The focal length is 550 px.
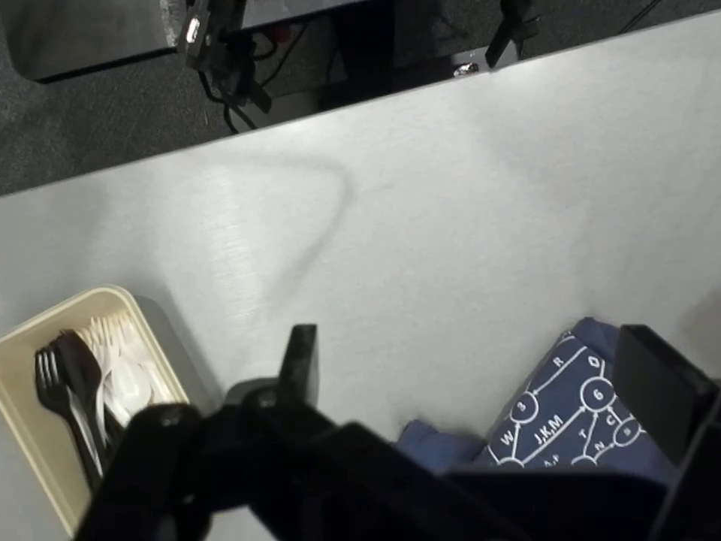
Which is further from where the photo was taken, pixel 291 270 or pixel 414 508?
pixel 291 270

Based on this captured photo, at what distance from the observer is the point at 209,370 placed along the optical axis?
522 mm

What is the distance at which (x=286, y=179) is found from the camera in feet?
1.654

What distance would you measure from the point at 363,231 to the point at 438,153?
0.316ft

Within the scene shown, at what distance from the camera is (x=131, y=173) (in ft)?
1.690

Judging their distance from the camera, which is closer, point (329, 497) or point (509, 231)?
point (329, 497)

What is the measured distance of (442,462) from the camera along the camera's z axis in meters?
0.469

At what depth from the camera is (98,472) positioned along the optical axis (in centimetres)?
51.0

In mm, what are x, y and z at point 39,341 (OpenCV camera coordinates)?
(-294, 65, 503)

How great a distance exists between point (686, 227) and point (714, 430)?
1.465ft

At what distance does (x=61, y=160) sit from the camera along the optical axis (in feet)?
4.442

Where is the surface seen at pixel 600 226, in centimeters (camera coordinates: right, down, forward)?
(21.0, -3.9, 48.5)

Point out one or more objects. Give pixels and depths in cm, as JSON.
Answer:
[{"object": "t-shirt", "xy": [562, 421], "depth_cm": 44.7}]

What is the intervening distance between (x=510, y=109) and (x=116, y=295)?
377mm

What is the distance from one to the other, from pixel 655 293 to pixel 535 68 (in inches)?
8.79

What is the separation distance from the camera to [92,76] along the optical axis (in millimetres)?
1337

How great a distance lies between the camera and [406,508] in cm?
7.8

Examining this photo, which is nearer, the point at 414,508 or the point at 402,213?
the point at 414,508
